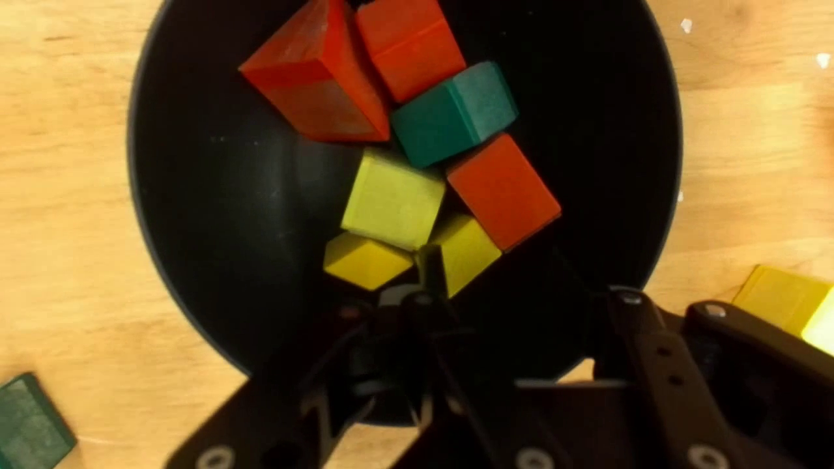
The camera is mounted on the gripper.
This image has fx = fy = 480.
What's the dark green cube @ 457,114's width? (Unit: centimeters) 2.4 cm or so.
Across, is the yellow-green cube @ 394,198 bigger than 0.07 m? no
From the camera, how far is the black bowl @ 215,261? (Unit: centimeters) The black bowl @ 215,261 sits about 16.1 cm away.
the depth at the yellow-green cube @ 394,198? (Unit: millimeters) About 179 mm.
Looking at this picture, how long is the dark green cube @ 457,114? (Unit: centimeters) Looks like 4.3 cm.
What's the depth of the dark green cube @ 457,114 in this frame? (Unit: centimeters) It's 16.1 cm away.
